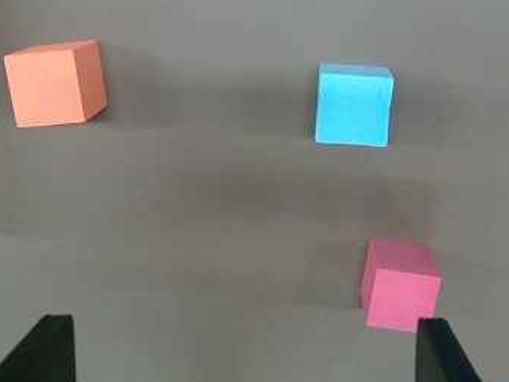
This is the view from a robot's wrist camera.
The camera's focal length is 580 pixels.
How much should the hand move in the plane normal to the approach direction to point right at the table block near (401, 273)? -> It's 114 millimetres to the right and 112 millimetres down.
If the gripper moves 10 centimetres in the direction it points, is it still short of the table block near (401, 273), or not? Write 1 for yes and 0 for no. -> 1
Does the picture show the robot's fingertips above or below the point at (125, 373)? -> The robot's fingertips appear above the point at (125, 373) in the picture.
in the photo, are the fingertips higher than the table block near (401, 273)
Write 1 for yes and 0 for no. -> 0.
